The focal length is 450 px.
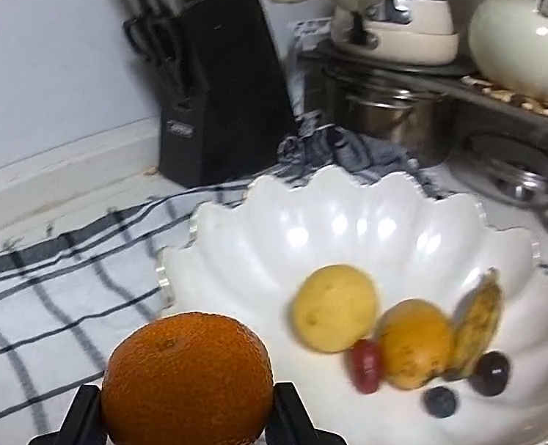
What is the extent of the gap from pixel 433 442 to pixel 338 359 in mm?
86

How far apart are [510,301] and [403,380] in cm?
12.4

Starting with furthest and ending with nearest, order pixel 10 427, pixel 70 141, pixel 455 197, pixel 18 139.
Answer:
pixel 70 141
pixel 18 139
pixel 455 197
pixel 10 427

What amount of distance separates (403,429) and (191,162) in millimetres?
353

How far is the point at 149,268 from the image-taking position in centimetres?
37.9

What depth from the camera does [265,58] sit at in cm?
48.3

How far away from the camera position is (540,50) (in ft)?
1.384

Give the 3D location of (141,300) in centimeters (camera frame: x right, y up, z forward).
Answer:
(-10.5, -6.2, 34.6)

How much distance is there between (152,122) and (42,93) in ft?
0.489

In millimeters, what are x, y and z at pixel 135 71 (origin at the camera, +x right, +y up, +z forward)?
(-159, 185, 506)

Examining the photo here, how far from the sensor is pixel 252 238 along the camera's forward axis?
355 mm

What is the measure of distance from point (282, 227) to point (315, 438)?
0.285 m

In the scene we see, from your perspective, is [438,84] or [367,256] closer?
[367,256]

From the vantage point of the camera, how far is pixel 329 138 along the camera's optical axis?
536 millimetres

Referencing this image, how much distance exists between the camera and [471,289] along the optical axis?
0.343 m

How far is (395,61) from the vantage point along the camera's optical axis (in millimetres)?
525

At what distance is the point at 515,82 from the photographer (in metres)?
0.462

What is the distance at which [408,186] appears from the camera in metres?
0.385

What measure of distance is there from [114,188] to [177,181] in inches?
2.98

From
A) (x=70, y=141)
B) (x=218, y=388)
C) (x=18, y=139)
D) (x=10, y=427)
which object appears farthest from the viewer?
(x=70, y=141)

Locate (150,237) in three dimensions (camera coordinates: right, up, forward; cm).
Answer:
(-11.4, -1.3, 41.0)

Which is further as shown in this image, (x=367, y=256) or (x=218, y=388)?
(x=367, y=256)
